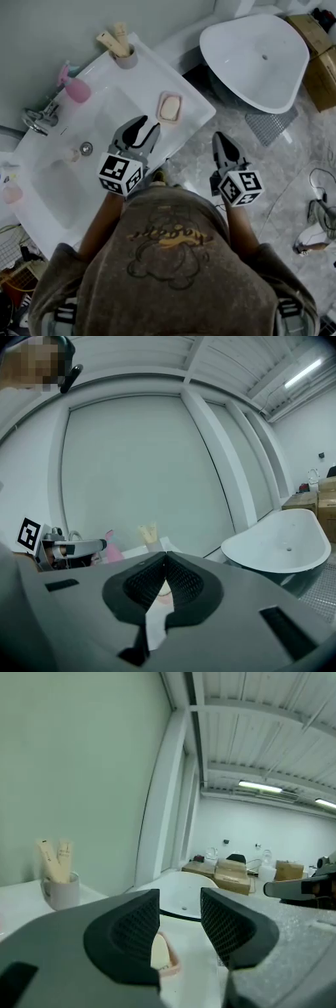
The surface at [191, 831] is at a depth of 3.3 m.
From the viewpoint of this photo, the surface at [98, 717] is 0.5 m away.
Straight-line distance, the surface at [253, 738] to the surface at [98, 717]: 2.6 m.
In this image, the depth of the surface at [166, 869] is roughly 2.1 m.
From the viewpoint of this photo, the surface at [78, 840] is 0.6 m away.
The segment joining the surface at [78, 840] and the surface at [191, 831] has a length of 2.9 m.
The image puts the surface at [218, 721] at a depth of 1.5 m.
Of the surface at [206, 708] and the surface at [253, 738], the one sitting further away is the surface at [253, 738].
